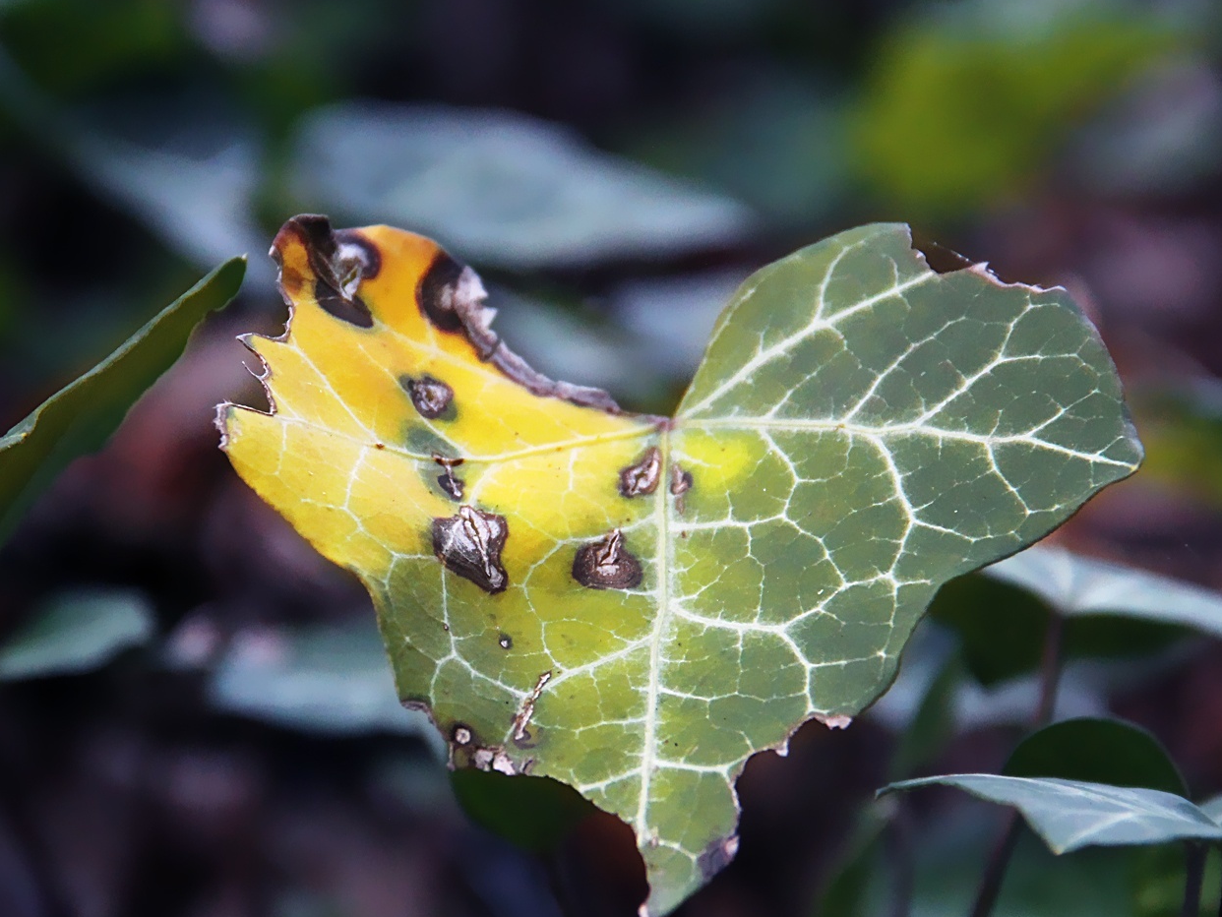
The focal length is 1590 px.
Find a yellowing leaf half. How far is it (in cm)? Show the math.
Position in the image: (682, 512)
Endpoints: (281, 512), (1134, 459)
Span in the image = sqrt((1134 - 281)^2 + (512 - 459)^2) = 855 px
Real span: about 6.5 cm
Distance = focal length * real span / span in the image = 1590 * 6.5 / 855 = 12.1 cm
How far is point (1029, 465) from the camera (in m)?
0.117
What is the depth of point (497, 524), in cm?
12.4
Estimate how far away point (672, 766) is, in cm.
10.9
